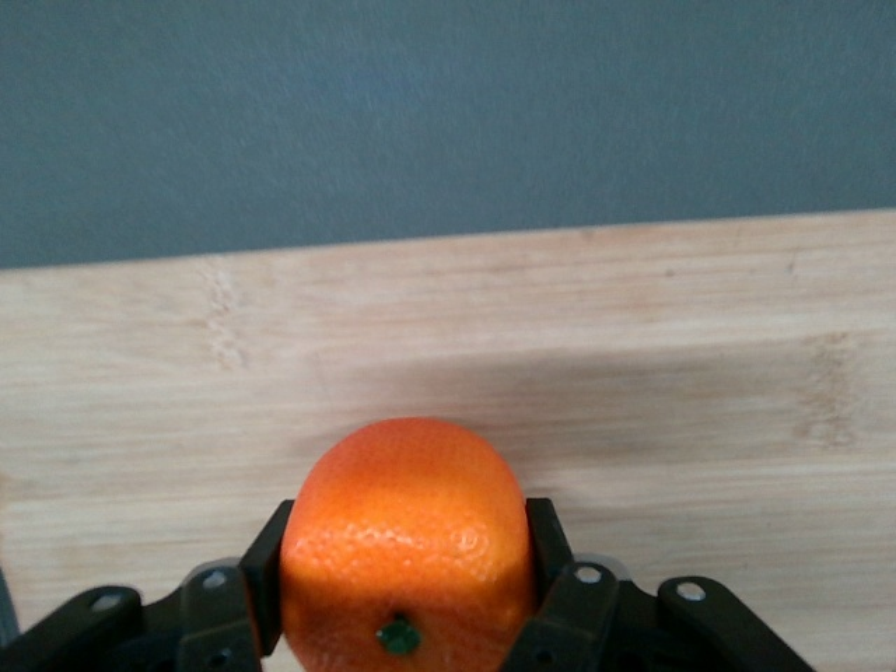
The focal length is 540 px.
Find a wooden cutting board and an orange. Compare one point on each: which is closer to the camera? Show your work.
Wooden cutting board: pixel (682, 381), depth ≈ 16.3 cm
Orange: pixel (406, 556), depth ≈ 11.5 cm
Compare the depths: 11.5 < 16.3
Closer to the camera: orange
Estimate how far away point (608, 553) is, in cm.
17.3
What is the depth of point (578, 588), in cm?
10.8
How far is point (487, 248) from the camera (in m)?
0.16
